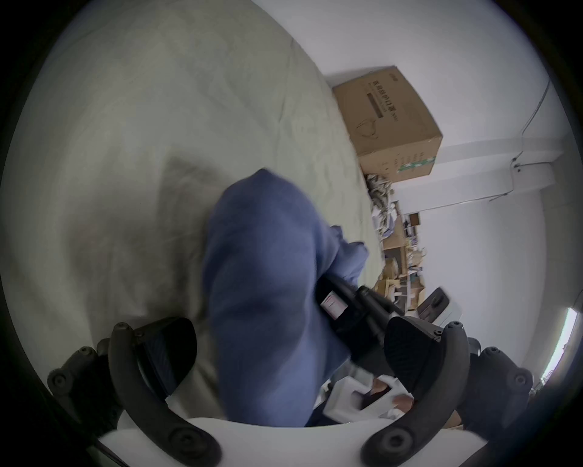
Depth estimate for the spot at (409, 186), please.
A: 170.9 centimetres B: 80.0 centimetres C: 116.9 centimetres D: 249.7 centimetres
D
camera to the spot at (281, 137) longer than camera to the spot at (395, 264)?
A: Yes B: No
B
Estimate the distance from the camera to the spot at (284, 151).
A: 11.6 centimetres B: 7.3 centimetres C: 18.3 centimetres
C
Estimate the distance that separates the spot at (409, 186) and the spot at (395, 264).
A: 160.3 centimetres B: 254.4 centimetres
A
